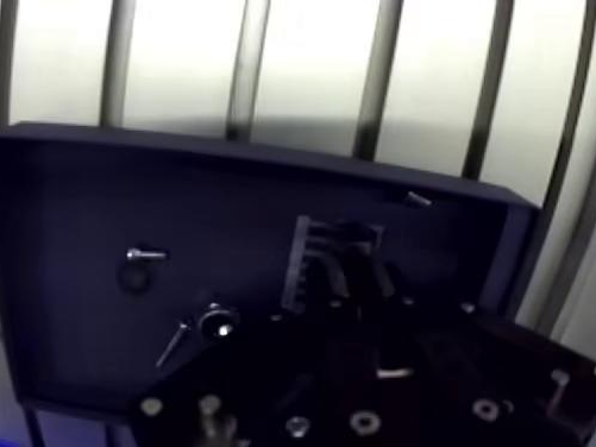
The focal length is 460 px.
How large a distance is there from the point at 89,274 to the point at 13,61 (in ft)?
0.311

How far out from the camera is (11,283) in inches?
6.22

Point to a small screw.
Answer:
[143,255]

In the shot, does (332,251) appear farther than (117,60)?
Yes

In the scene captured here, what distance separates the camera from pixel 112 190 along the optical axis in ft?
0.543

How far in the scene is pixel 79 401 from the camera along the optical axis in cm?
18.4

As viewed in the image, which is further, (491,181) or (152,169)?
(491,181)

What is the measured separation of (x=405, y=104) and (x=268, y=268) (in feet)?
0.280

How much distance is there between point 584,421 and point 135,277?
0.550ft

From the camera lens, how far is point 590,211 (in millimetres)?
198

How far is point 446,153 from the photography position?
181 millimetres

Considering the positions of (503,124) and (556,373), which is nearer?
(556,373)

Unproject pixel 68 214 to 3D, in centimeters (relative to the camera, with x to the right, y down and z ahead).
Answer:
(-9.2, -0.4, 16.7)

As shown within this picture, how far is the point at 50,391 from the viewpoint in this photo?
0.182 m

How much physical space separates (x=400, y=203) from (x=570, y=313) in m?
0.122

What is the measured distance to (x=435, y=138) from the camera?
0.585ft

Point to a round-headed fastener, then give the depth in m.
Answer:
[217,318], 0.180 m

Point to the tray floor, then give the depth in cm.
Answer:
(76, 226), 16.9 cm

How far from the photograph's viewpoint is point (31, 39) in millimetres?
145

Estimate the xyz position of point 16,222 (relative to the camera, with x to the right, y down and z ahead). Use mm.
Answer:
(-111, 0, 156)
